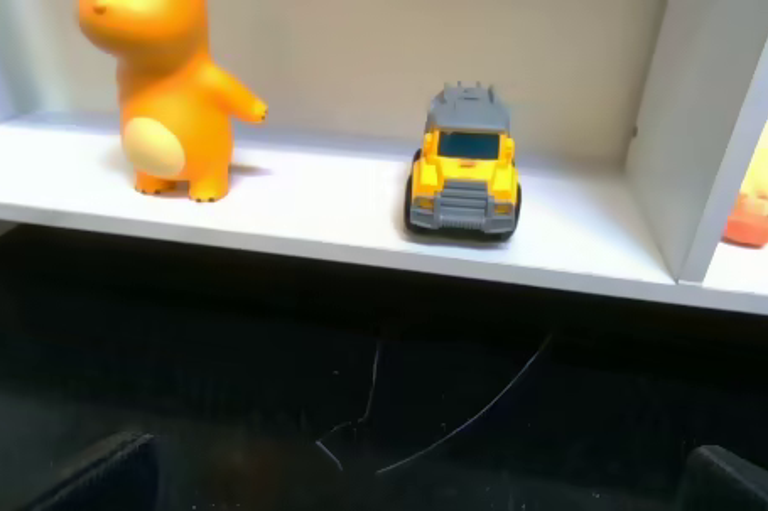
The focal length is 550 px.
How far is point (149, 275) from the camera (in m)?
0.443
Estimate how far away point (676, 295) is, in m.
0.287
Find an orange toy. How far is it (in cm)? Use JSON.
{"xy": [179, 95], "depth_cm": 30.8}
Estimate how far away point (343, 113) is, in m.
0.467
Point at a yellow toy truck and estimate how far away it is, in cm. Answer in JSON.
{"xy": [465, 194], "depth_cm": 28.4}
